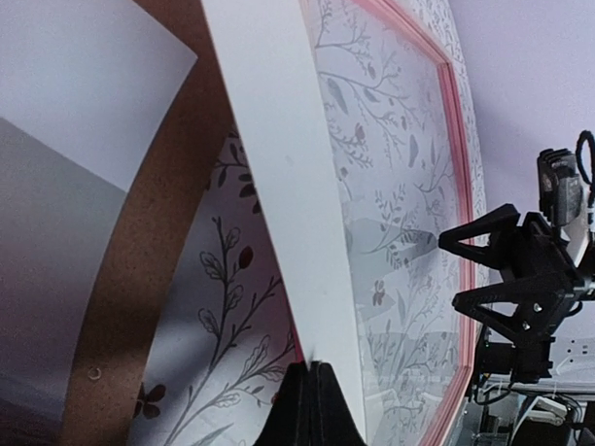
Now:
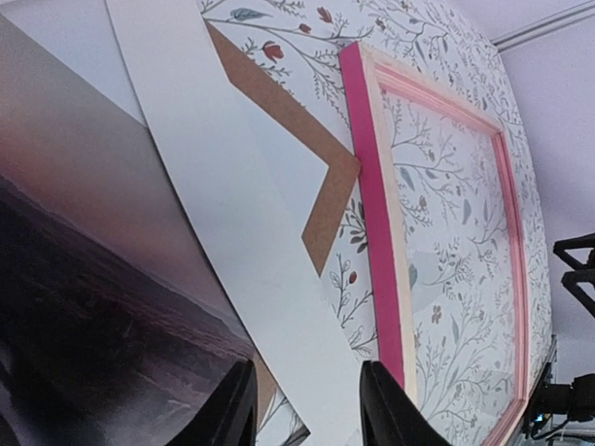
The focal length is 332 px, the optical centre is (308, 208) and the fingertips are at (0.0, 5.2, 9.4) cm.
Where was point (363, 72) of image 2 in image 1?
out of view
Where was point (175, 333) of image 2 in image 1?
out of view
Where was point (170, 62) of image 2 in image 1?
out of view
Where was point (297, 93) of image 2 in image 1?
out of view
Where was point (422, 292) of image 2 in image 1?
[360, 265]
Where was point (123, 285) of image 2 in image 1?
out of view
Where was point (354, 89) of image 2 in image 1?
out of view
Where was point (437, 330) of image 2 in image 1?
[379, 314]
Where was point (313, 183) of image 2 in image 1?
[169, 85]
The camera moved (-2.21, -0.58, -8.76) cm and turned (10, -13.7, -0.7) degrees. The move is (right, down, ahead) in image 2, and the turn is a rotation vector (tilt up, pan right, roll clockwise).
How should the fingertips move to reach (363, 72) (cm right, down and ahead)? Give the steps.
Same point in image 1: out of view, so can't triangulate
Depth by eye ≈ 20.8 cm
Right of the camera ≈ 3.7 cm
Down from the camera ≈ -9.1 cm
Offset = (right, down, depth) - fingertips = (3.7, -9.1, 20.8) - (0.0, 5.2, 9.4) = (3.7, -14.3, 11.4) cm
Between the fingers? no
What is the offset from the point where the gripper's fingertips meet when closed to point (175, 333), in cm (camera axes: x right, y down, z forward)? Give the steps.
Same point in image 1: out of view, so can't triangulate
Depth by eye ≈ 12.1 cm
Right of the camera ≈ -5.4 cm
Down from the camera ≈ 5.1 cm
Offset = (right, down, depth) - fingertips = (-5.4, 5.1, 12.1) - (0.0, 5.2, 9.4) = (-5.4, -0.1, 2.7) cm
Between the fingers? no
